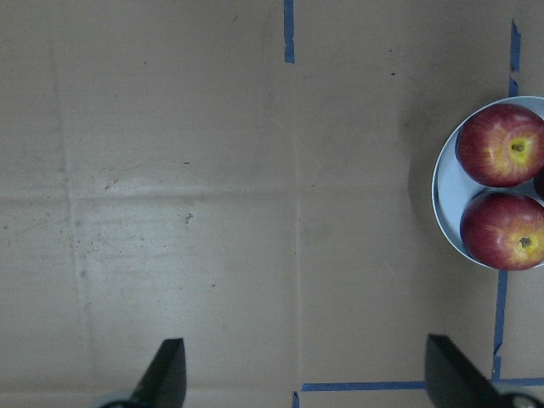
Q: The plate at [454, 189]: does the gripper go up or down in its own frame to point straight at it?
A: Up.
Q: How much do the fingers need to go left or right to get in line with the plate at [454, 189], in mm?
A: 176 mm right.
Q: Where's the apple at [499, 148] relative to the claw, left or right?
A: Right.
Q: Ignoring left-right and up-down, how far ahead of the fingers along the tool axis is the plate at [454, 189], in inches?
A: 10.4 in.
